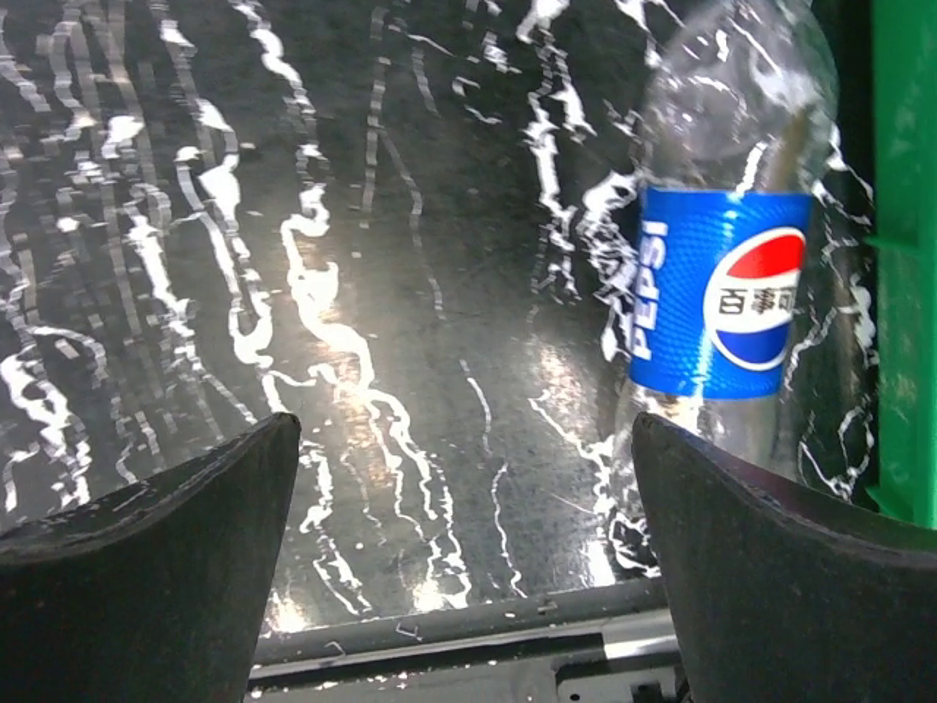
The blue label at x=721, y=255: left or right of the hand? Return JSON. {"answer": "right"}
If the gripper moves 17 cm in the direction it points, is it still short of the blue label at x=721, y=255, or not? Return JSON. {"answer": false}
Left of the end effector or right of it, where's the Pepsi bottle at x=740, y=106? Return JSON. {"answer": "right"}
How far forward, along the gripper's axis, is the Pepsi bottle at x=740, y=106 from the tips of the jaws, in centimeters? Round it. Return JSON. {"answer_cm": 11}
